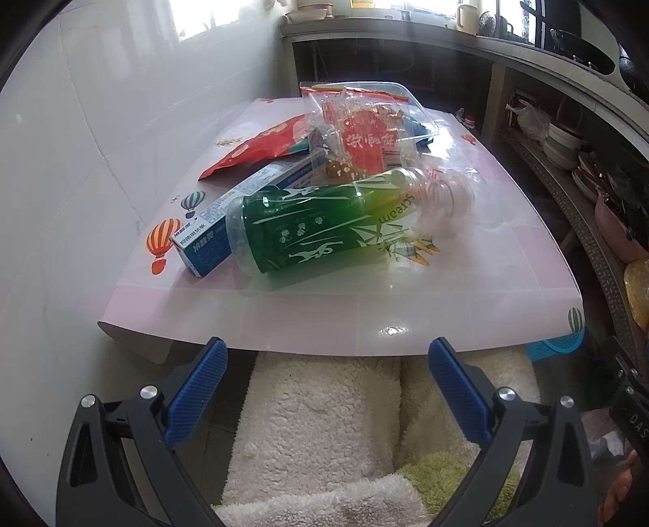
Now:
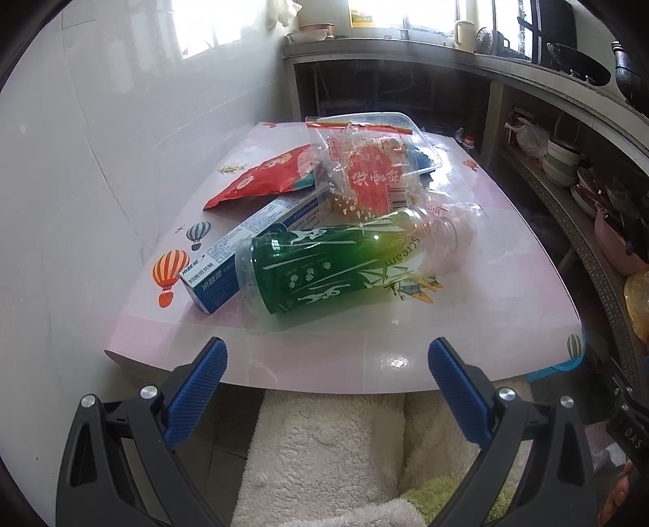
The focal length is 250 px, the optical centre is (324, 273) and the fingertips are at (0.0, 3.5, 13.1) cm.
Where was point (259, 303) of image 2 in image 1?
[250, 261]
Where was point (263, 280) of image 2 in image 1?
[253, 238]
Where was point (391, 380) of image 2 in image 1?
[386, 342]
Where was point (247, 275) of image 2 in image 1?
[238, 233]
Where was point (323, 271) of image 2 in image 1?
[315, 226]
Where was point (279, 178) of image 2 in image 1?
[274, 145]
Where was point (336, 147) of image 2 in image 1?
[330, 111]
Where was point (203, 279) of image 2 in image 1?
[194, 239]
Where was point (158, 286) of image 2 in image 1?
[152, 254]
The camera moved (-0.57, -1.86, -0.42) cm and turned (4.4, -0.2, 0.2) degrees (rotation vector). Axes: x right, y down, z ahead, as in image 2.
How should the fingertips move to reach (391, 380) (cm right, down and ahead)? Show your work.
Match in image 1: (386, 342)
Lens distortion: too large to triangulate
Estimated depth ≈ 17.6 cm
Right of the camera ≈ 5.2 cm
Down from the camera ≈ 8.3 cm
From the fingertips = (right, down, depth) − fingertips = (5.2, 8.3, 17.6) − (0.0, 3.5, 13.1) = (5.2, 4.8, 4.5) cm
Between the fingers? no
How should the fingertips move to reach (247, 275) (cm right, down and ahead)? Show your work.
Match in image 1: (238, 233)
Lens distortion: too large to triangulate
Estimated depth ≈ 17.9 cm
Right of the camera = (x − centre x) × depth ÷ focal length = (247 − 324) × 17.9 ÷ 250 = -5.5 cm
Down from the camera = (y − centre y) × depth ÷ focal length = (275 − 273) × 17.9 ÷ 250 = 0.1 cm
From the fingertips = (right, down, depth) − fingertips = (-5.5, 0.1, 17.9) − (0.0, 3.5, 13.1) = (-5.5, -3.4, 4.8) cm
Between the fingers? no
